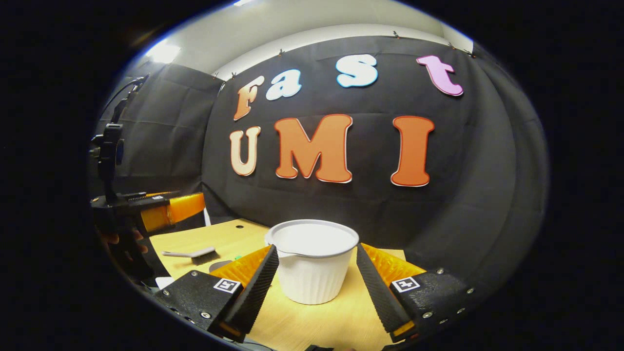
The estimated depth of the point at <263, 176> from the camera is 79 centimetres.
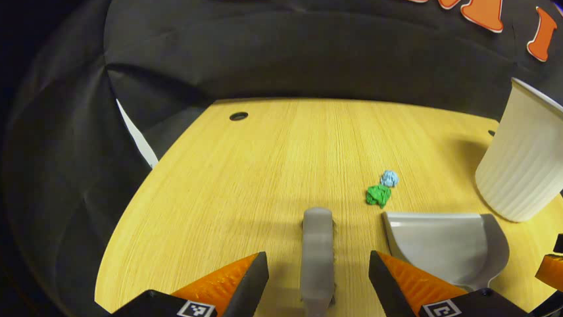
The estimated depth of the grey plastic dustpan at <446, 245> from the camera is 17 centimetres.
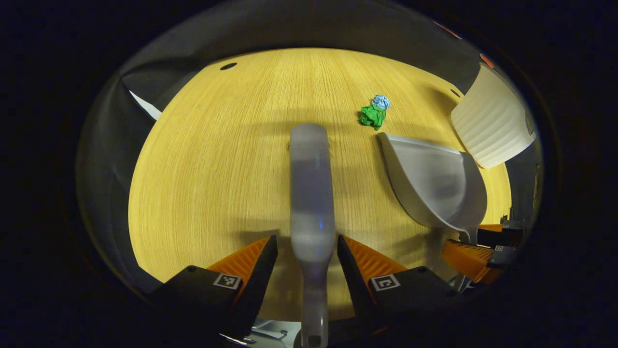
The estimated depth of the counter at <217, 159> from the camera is 14 centimetres.
